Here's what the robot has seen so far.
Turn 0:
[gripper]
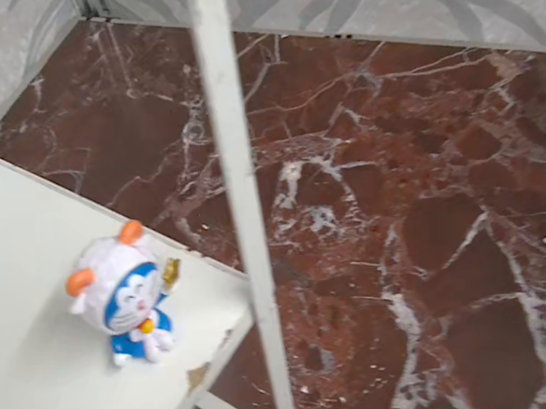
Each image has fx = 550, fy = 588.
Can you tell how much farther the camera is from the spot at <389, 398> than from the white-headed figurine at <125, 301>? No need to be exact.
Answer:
approximately 17 cm
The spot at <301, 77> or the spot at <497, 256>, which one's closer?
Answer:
the spot at <497, 256>
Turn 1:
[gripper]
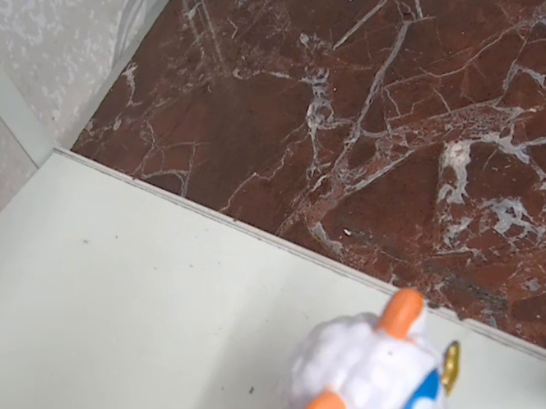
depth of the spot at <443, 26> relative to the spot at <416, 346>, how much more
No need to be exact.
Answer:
approximately 38 cm
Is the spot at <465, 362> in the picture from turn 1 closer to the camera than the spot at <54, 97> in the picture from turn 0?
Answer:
yes
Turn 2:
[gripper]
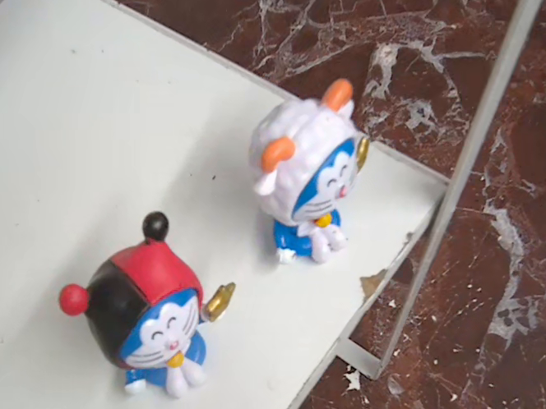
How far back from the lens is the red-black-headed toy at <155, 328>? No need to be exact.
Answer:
approximately 12 cm
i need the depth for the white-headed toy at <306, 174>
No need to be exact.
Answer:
approximately 14 cm
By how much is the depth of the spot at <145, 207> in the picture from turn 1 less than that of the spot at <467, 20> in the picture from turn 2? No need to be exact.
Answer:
27 cm
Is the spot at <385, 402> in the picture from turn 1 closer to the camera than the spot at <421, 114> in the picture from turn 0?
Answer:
yes
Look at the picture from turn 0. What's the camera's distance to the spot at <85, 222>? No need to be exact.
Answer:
approximately 24 cm
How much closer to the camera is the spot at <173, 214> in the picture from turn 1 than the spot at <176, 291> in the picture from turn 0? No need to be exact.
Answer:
3 cm
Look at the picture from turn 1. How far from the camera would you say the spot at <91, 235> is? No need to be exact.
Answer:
approximately 19 cm
